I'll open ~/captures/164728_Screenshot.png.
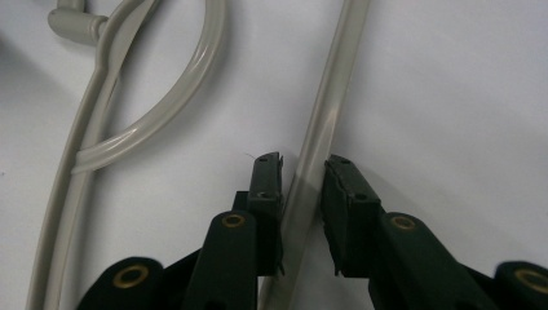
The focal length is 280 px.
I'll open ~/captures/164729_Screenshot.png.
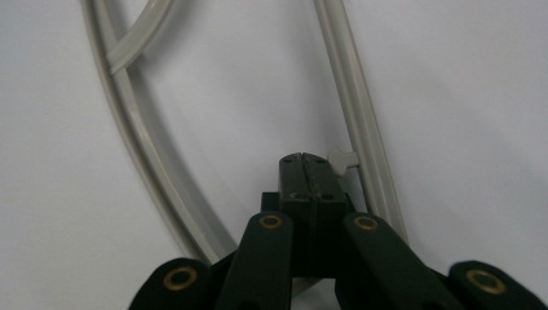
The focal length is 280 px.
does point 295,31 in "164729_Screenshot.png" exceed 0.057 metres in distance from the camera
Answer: yes
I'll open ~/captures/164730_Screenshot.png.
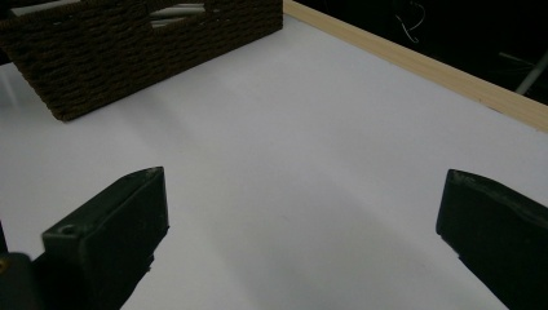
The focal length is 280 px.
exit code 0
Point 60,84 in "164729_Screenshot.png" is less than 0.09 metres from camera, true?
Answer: no
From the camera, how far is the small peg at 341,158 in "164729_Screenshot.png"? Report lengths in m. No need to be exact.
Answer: 0.09 metres, roughly.
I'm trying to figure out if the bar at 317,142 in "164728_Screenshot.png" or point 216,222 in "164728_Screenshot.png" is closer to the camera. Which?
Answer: Point 216,222 in "164728_Screenshot.png", by the look of it.
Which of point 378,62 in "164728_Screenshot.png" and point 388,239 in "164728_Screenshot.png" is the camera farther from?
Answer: Point 378,62 in "164728_Screenshot.png" is the more distant one.
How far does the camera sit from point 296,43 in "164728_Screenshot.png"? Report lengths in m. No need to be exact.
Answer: The depth is 0.13 metres.
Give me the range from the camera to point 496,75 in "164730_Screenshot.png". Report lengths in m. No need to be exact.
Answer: That's 1.43 metres.
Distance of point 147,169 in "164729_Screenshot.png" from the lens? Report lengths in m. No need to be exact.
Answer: Maybe 0.11 metres.
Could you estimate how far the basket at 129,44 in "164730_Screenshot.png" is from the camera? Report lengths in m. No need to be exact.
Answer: Estimated at 0.35 metres.
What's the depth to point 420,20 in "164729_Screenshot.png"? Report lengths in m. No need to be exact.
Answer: 0.13 metres.
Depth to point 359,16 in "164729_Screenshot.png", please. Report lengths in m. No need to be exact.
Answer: 0.13 metres, roughly.
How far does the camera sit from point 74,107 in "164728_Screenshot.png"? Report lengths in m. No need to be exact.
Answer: It's about 0.13 metres away.
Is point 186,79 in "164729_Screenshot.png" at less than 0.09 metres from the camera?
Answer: no
